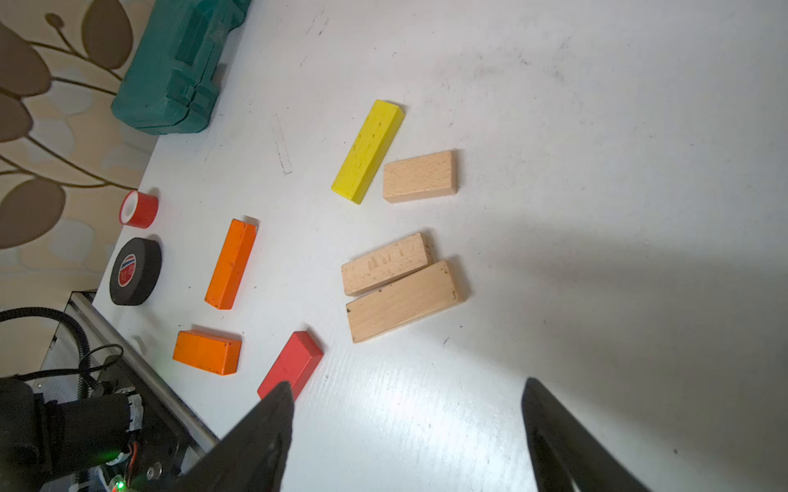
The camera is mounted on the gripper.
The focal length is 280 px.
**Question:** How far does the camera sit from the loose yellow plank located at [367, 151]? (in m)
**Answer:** 0.250 m, roughly.

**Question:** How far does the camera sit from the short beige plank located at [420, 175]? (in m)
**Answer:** 0.219 m, roughly.

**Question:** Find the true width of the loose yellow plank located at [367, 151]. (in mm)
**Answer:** roughly 32 mm

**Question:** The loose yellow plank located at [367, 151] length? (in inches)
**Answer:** Maybe 3.6 in.

